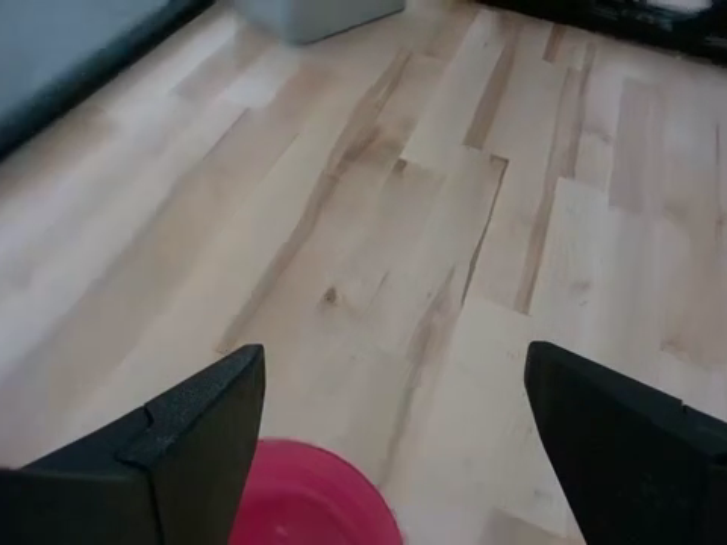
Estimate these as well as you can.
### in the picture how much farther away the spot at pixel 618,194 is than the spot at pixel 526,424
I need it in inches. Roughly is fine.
5 inches

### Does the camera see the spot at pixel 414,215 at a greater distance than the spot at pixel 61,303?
Yes

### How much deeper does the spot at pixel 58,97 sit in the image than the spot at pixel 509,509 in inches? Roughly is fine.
6 inches

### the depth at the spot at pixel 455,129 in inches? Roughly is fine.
18 inches

